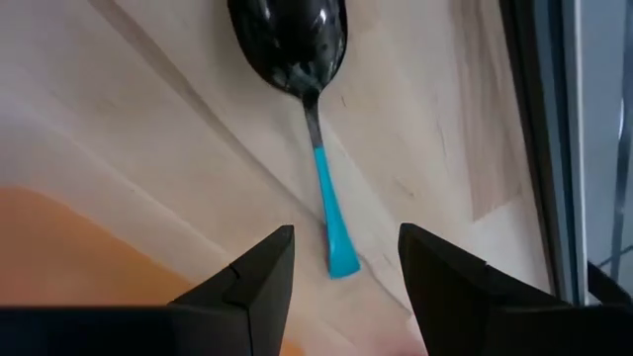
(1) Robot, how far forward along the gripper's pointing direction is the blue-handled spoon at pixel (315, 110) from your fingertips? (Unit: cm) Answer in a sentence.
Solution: Along the tool axis, the blue-handled spoon at pixel (315, 110) sits beyond the tool tip by 5.2 centimeters.
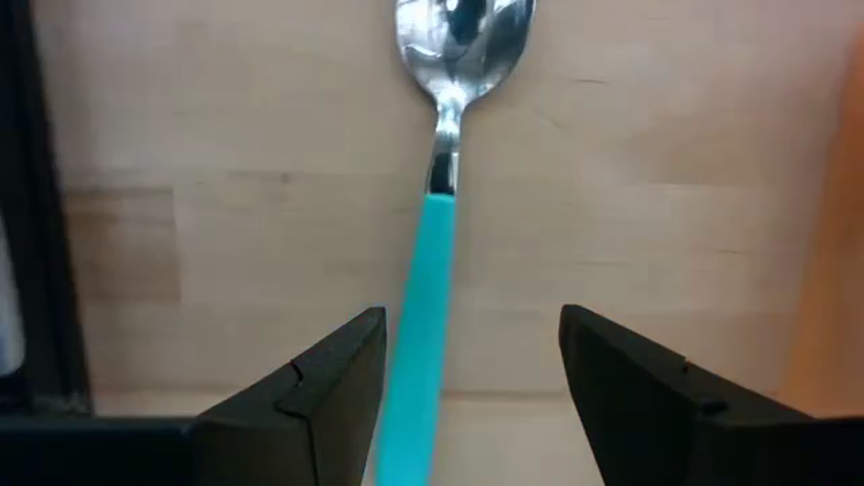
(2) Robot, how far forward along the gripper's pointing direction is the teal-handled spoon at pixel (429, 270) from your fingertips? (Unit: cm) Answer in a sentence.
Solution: Along the tool axis, the teal-handled spoon at pixel (429, 270) sits beyond the tool tip by 3.7 centimeters.
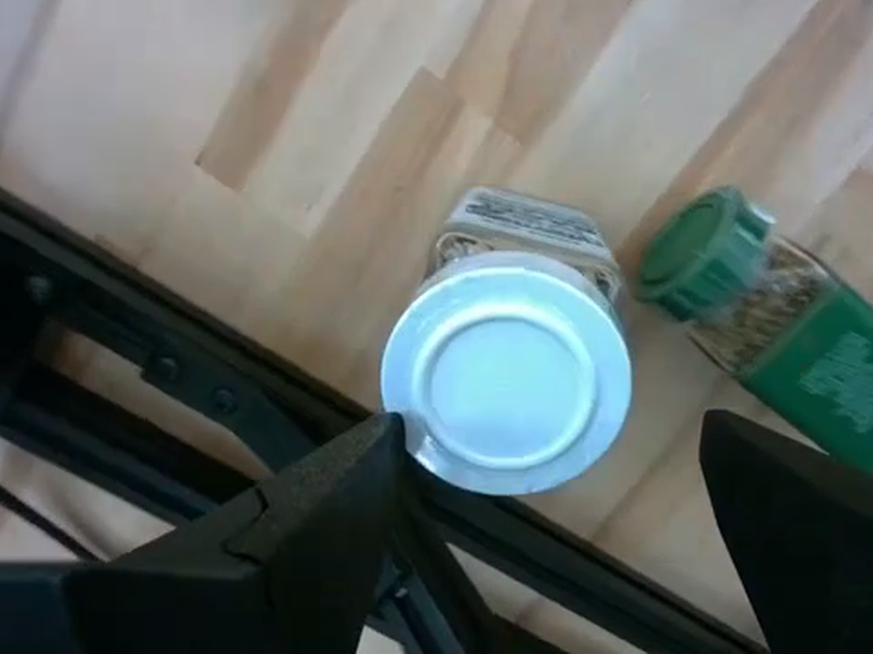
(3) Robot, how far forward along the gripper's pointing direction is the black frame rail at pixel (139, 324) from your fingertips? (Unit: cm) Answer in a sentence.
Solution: Along the tool axis, the black frame rail at pixel (139, 324) sits beyond the tool tip by 8.2 centimeters.
